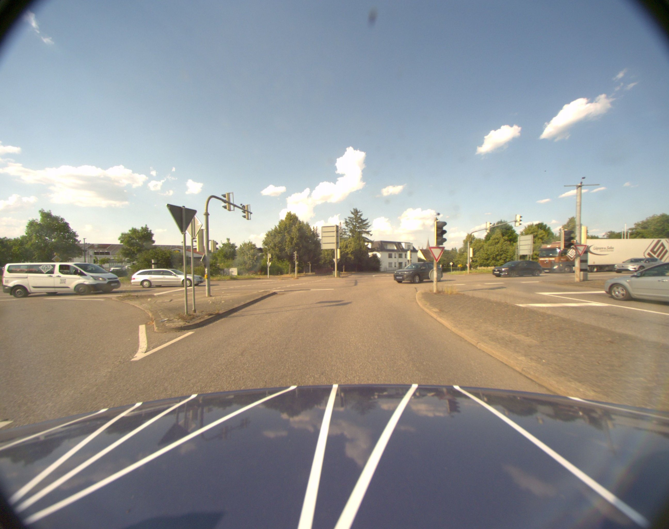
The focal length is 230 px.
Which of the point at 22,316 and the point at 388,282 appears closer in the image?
the point at 22,316

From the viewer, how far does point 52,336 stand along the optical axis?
19.8 ft

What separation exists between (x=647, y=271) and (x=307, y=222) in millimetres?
37732

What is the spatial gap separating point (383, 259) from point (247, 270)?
46.3 m

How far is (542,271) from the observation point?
23.2 metres

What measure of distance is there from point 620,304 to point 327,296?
1136 centimetres

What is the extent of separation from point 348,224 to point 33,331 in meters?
63.1

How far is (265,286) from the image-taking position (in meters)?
18.7

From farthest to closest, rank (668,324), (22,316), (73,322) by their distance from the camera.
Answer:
(22,316) → (73,322) → (668,324)

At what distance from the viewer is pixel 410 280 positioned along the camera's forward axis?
58.4ft

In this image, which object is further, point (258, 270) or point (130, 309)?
point (258, 270)

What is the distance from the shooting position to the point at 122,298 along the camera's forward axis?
11.9 meters

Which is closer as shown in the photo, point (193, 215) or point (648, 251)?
point (193, 215)

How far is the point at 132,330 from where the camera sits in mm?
6315

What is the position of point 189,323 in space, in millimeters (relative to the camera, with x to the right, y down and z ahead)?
(-3931, 1501, 6293)

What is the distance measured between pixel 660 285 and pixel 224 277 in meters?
33.4

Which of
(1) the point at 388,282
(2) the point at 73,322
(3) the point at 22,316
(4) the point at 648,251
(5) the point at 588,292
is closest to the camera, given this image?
(2) the point at 73,322

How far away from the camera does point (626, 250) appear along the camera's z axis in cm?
2894

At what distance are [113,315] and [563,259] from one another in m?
39.7

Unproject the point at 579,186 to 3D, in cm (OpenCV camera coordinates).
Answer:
(1535, -506, 1478)

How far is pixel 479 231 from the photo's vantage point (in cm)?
2861

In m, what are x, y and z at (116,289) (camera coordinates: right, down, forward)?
(-13.95, 1.45, 14.91)

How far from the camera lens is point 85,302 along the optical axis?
11538mm
